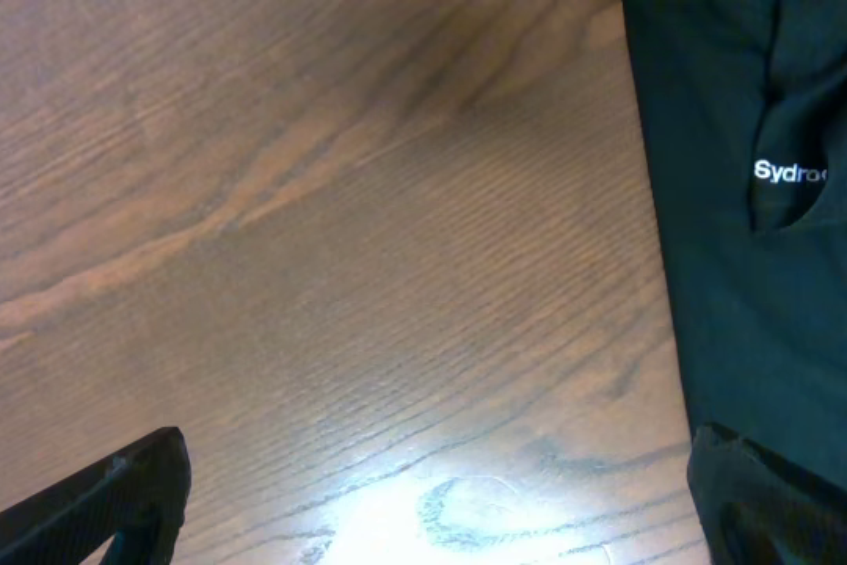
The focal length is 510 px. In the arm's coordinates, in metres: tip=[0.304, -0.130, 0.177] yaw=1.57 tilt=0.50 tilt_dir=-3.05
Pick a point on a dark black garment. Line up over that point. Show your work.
Dark black garment: pixel (789, 87)
Going straight down, the gripper lands at: (454, 368)
Offset right in the picture ≈ 0.172 m
Offset up in the picture ≈ 0.147 m
Picture right, in the arm's axes = (cos(yaw), sin(yaw)) = (cos(1.57), sin(1.57)) = (0.001, 1.000)
Picture up, in the arm's axes = (-sin(yaw), cos(yaw)) = (-1.000, 0.001)
Move = offset right · picture right + offset up · picture up = 0.172 · (0.001, 1.000) + 0.147 · (-1.000, 0.001) = (-0.147, 0.172) m
Goal = tip + move = (0.304, -0.130) + (-0.147, 0.172) = (0.157, 0.042) m
Length of the move = √((-0.147)² + 0.172²) = 0.226 m
Lined up to begin with (within 0.02 m)? 0.226 ≥ 0.02, so no
